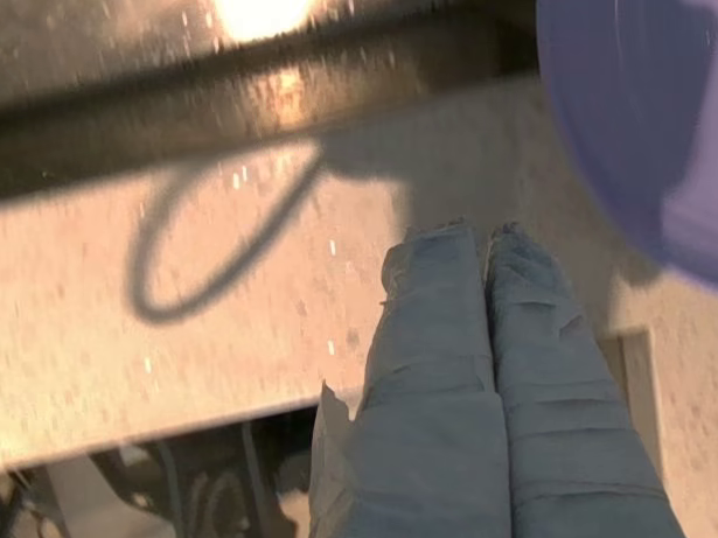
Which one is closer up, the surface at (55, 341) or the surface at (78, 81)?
surface at (55, 341)
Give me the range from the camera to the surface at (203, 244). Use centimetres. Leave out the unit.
27.8
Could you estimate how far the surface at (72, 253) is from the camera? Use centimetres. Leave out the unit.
28.0
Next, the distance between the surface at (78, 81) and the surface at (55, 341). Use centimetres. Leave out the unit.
23.7
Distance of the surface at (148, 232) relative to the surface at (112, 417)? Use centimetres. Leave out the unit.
8.0
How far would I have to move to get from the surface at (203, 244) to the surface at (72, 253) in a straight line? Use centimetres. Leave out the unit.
4.8
